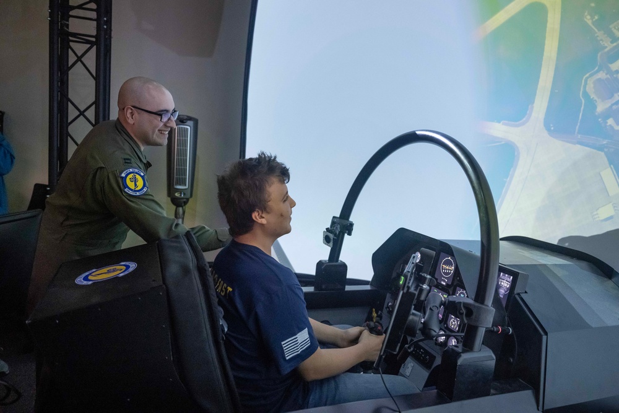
the standing man at <111, 189> width (real) (meters): 0.57
the black eyeglasses at <161, 114> real-world length (meters): 0.18
point-to-point distance the standing man at <111, 189>–the black eyeglasses at <161, 114> (meters): 0.36
